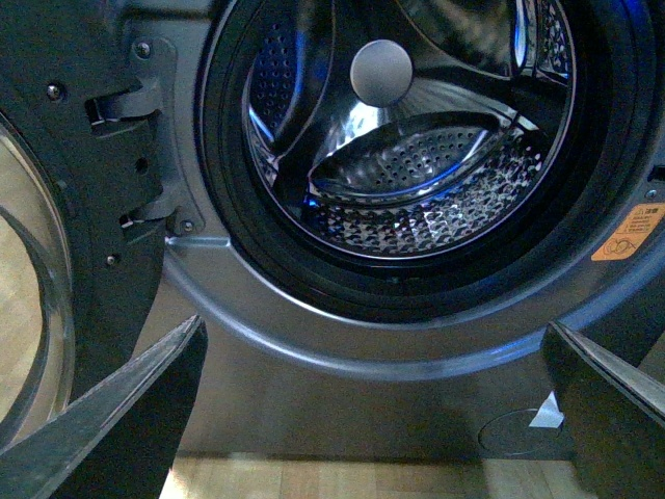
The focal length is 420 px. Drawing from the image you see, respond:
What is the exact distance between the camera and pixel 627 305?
0.46 metres

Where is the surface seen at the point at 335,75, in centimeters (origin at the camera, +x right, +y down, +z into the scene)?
(0.5, -31.8, 72.9)

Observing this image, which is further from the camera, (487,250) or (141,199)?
(487,250)

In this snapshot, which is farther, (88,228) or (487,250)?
(487,250)

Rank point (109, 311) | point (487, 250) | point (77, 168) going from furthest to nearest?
point (487, 250), point (109, 311), point (77, 168)

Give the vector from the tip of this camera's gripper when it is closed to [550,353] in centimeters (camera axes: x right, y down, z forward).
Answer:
(4.1, 0.5, -0.6)

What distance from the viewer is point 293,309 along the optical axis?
1.504 ft

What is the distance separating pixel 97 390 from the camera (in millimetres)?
72

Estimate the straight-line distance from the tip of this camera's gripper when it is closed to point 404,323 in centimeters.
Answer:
39.0

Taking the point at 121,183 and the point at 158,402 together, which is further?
the point at 121,183

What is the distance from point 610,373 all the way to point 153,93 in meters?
0.34

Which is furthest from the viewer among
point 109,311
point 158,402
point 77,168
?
point 109,311

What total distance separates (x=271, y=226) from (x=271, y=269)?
4.6 cm

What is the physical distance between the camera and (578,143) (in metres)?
0.41

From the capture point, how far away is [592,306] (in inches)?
17.93

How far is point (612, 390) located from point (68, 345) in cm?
26.8

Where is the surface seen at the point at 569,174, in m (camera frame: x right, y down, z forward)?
(0.241, -0.082, 0.417)

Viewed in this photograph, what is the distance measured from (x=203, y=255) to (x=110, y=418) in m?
0.36

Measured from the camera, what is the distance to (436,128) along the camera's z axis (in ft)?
2.45

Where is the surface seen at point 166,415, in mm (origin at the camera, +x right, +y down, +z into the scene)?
(-33, 31, 81)

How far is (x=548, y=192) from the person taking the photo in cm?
44.3

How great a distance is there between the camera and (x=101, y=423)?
0.212 feet

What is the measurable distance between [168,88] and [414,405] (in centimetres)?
46.8

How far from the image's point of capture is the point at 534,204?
0.46 m

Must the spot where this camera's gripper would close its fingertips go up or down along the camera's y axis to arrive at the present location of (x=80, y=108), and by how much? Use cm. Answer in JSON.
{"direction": "up", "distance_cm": 11.1}

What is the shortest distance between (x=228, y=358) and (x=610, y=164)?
45.0 cm

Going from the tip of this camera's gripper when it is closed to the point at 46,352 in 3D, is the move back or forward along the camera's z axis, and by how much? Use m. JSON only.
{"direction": "forward", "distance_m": 0.150}
